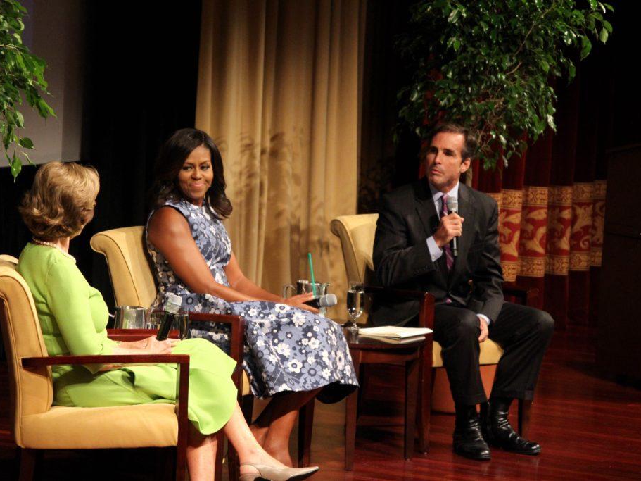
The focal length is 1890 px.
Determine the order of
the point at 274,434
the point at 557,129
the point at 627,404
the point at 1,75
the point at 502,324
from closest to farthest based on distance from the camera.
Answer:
the point at 1,75 < the point at 274,434 < the point at 502,324 < the point at 627,404 < the point at 557,129

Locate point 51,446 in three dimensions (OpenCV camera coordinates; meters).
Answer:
(-0.74, 0.56, 5.18)

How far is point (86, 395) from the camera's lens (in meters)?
5.33

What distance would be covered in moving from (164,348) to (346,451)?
1.67 meters

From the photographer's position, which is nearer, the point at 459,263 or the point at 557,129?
the point at 459,263

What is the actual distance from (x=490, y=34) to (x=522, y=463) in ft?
8.21

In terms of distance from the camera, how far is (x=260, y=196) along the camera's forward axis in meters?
10.8

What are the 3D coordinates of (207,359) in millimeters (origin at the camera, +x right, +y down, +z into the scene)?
(-345, 364, 5783)

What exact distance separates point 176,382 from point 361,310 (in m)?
2.18

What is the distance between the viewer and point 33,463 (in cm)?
526

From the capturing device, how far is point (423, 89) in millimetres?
9965

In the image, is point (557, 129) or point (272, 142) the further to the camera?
point (557, 129)

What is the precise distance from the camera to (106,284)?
1058 cm

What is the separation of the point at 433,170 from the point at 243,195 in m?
2.49

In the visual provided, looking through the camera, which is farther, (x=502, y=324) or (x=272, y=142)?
(x=272, y=142)

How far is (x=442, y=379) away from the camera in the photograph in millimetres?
8856

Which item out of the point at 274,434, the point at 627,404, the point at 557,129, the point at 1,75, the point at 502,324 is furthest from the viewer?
the point at 557,129

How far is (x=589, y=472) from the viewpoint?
727cm

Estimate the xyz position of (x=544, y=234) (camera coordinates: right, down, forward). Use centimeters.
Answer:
(171, -5, 1445)

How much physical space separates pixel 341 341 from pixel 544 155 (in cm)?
762

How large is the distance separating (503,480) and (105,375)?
2.13 m

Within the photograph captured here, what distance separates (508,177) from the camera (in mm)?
13745

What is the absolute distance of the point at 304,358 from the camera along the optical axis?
6.59 metres
